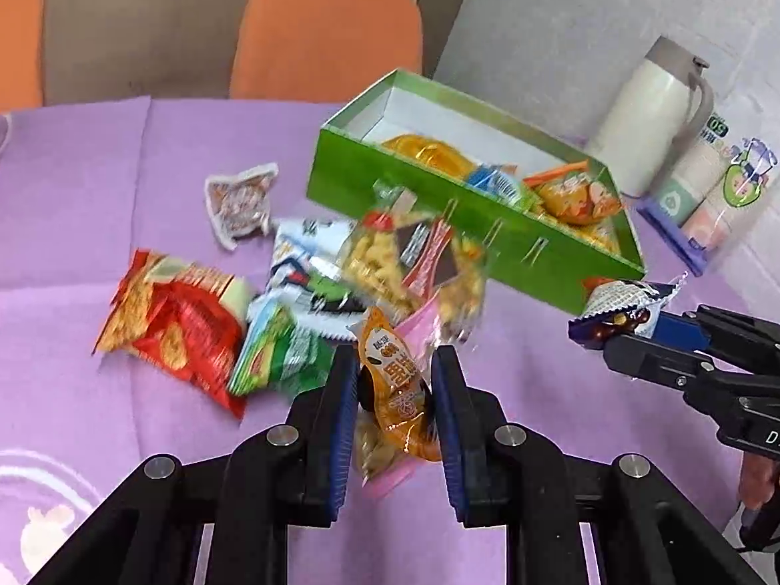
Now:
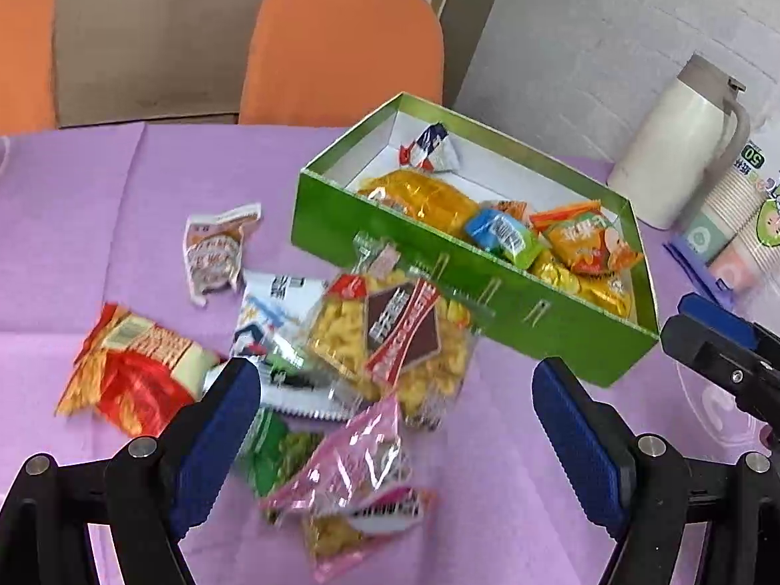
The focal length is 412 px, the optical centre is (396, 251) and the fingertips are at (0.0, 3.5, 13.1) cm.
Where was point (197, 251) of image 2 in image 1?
[224, 201]
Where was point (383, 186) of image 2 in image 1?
[390, 148]
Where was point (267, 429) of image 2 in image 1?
[316, 350]
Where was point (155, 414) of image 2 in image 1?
[206, 338]
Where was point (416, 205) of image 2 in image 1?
[420, 163]
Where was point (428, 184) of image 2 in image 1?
[429, 147]
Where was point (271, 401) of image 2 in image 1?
[313, 327]
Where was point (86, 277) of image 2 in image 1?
[112, 230]
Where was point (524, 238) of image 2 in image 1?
[520, 190]
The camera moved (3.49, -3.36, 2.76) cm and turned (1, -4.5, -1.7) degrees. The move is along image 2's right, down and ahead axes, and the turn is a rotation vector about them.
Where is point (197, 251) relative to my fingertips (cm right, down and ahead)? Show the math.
In image 1: (224, 201)
Lens distortion: too large to triangulate
Estimated depth: about 24.8 cm
Right of the camera: about -13.1 cm
Down from the camera: about 0.0 cm
From the fingertips = (right, down, depth) - fingertips = (-13.1, 0.0, 24.8) - (0.0, 3.5, 13.1) = (-13.1, -3.5, 11.7) cm
Is that point where the fingertips would close? no
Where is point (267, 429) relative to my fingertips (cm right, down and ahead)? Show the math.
In image 1: (316, 350)
Lens distortion: too large to triangulate
Estimated depth: about 17.6 cm
Right of the camera: about -6.1 cm
Down from the camera: about 8.5 cm
From the fingertips = (right, down, depth) - fingertips = (-6.1, 8.5, 17.6) - (0.0, 3.5, 13.1) = (-6.1, 5.0, 4.5) cm
Is that point where the fingertips would close? no
